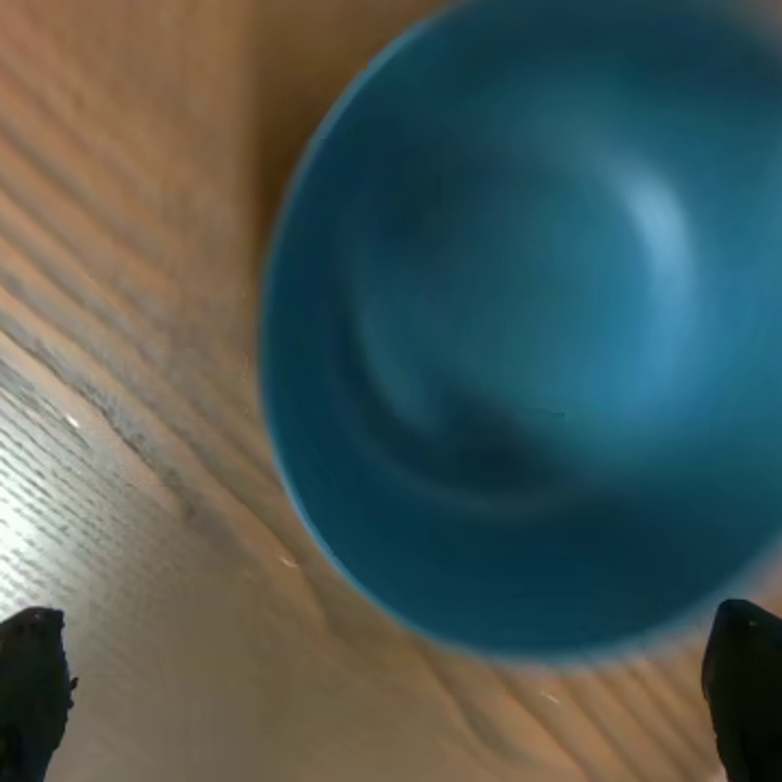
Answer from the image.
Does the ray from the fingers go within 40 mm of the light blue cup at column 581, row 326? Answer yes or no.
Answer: no
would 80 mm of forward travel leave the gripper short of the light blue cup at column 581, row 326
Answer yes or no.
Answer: yes
